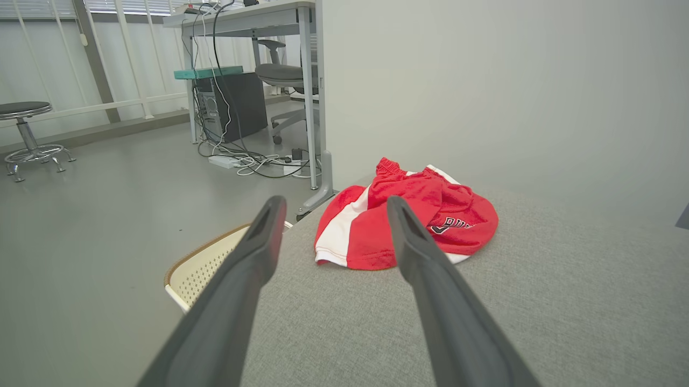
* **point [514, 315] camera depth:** 23.2 centimeters.
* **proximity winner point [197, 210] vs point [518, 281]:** Point [518, 281].
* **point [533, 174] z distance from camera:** 68.4 centimeters.
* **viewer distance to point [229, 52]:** 241.4 centimeters.
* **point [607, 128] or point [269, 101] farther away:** Point [269, 101].
